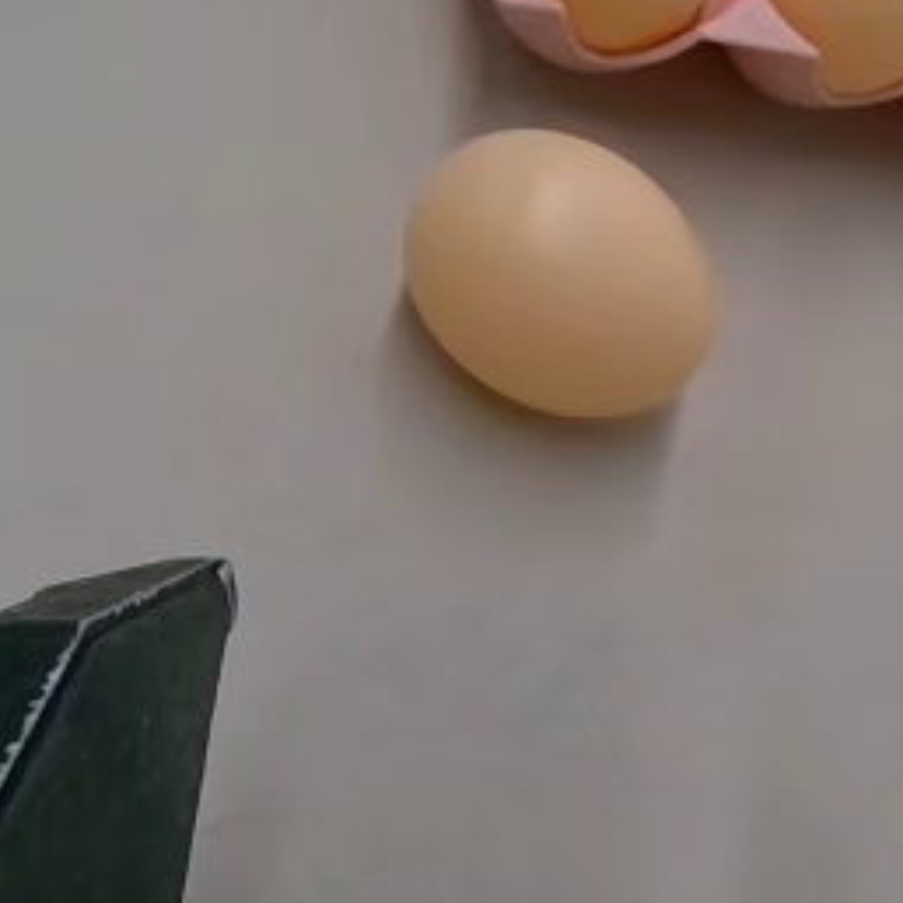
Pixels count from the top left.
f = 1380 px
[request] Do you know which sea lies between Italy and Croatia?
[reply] The Adriatic Sea lies between Italy and Croatia.
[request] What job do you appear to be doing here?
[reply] Probably picking up an egg
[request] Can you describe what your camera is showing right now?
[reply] A brown egg lies on a plain grey surface, with part of a pink holder at the top right and a dark gripper finger at the lower left.
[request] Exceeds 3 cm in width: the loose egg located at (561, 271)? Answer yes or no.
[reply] Yes
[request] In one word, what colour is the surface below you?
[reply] Grey
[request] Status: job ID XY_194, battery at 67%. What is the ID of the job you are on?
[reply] Job ID XY_194
